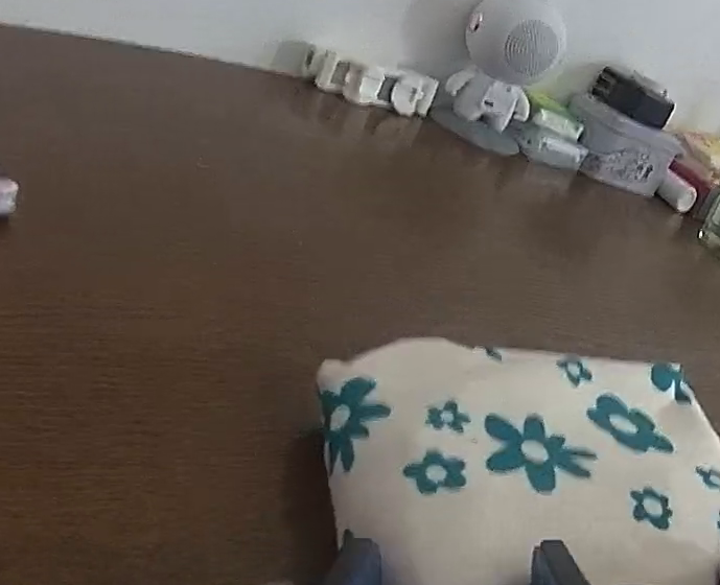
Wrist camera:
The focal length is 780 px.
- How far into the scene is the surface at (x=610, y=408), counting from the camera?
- 222 millimeters
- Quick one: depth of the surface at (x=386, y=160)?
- 509 millimeters
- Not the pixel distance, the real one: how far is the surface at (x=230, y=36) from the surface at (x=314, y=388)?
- 405 millimeters
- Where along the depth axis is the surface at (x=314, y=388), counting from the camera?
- 271 millimeters
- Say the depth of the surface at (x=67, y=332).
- 248 millimeters
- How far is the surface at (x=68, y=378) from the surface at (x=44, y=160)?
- 158 millimeters
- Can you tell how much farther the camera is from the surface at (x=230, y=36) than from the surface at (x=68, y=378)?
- 358 millimeters
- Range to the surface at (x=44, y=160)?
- 346 millimeters
